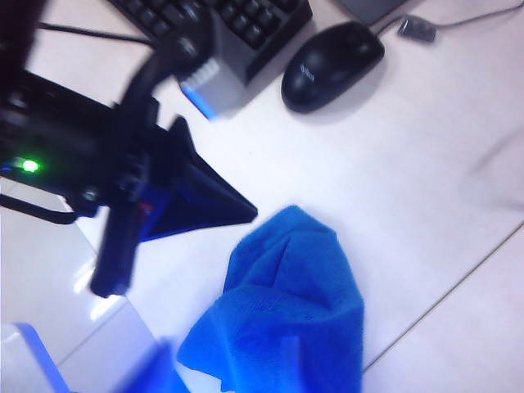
Taken left-right from the claw, the black mouse is located 0.070 meters to the right.
For the fingertips to be even with the black mouse, the arm must advance 0.313 meters.
Measured at the fingertips, my distance to the keyboard seen at [255, 29] is 0.342 meters.
In the gripper frame, the vertical correction needed to align with the black mouse is 0.008 meters up.
